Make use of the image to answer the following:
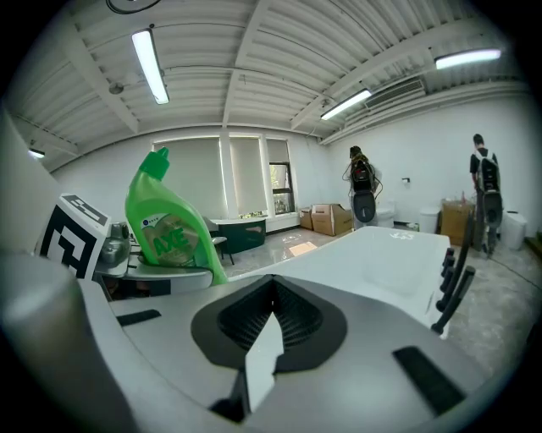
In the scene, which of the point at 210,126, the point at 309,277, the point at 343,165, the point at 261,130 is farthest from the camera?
the point at 343,165

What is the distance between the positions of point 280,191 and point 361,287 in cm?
287.2

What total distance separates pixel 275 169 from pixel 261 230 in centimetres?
175.2

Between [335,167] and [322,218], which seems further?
[335,167]

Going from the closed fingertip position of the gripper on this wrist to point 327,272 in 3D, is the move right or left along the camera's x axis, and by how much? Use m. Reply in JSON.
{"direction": "right", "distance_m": 0.358}

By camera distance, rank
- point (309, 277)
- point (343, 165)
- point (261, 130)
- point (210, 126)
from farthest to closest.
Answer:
point (343, 165), point (261, 130), point (210, 126), point (309, 277)

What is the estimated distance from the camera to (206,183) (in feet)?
8.27

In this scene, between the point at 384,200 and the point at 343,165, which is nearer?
the point at 384,200

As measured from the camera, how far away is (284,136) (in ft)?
10.00

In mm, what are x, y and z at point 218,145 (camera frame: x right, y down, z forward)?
(-1231, -1581, 2533)

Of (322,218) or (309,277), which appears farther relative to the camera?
(322,218)

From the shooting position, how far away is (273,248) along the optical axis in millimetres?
2227

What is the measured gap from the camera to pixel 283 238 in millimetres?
2683

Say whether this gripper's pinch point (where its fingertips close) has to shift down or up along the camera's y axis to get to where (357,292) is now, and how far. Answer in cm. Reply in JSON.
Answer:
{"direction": "down", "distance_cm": 53.0}

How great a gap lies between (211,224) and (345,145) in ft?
12.63

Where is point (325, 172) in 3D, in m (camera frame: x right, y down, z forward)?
(1.568, -1.310, 3.611)

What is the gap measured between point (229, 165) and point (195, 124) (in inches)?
44.13

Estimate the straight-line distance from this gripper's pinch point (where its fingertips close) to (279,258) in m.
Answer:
1.83

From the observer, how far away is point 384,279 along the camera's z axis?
75.2 cm

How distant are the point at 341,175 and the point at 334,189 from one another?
1.713ft

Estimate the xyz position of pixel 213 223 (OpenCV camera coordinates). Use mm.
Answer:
(-908, 128, 1831)

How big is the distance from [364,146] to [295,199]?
2297 millimetres

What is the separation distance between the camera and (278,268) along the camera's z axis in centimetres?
64.2

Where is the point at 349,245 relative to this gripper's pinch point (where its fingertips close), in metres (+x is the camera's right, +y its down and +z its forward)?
(0.573, 0.176, 0.760)

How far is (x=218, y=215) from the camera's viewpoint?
2682mm

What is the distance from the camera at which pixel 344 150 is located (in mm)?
3150

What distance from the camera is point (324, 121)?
8.920 feet
